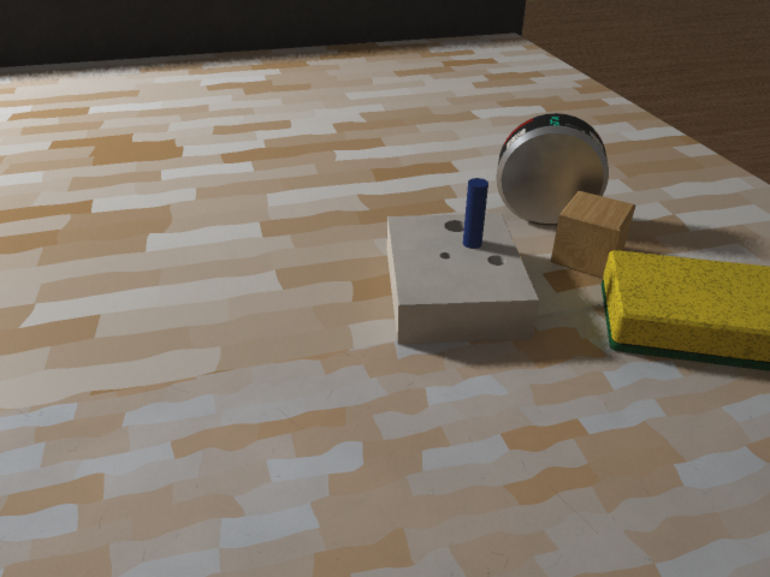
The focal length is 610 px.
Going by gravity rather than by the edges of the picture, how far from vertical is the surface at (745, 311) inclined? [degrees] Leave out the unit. 90
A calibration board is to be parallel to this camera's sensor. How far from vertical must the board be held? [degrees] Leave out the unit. 36
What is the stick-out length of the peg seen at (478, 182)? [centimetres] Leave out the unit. 4.6
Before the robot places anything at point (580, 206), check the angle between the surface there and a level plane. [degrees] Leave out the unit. 0
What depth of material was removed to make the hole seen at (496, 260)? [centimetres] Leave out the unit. 0.6
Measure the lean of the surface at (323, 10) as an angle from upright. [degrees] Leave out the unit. 0
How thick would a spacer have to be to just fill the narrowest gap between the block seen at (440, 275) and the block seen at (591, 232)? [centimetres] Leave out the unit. 3.6
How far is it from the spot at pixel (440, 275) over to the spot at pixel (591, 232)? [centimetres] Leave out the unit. 11.9
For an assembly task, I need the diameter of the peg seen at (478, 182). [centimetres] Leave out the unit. 1.3
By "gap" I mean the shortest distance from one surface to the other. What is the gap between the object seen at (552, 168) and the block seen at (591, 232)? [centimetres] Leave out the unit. 1.2
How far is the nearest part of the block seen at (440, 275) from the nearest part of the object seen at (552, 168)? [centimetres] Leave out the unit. 4.0
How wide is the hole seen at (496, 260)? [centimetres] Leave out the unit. 1.2
